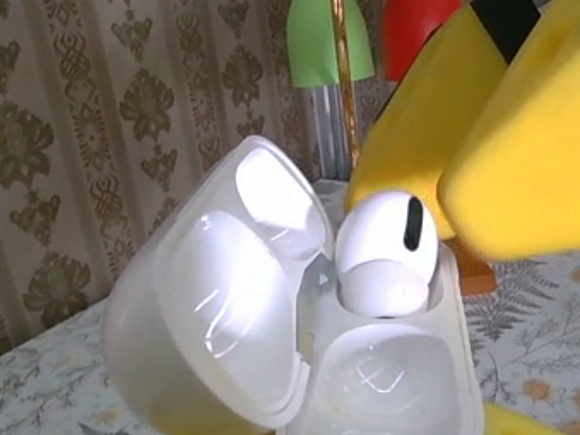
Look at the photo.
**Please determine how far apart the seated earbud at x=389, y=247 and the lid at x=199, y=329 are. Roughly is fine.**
4 cm

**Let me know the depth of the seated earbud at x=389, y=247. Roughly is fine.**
9 cm

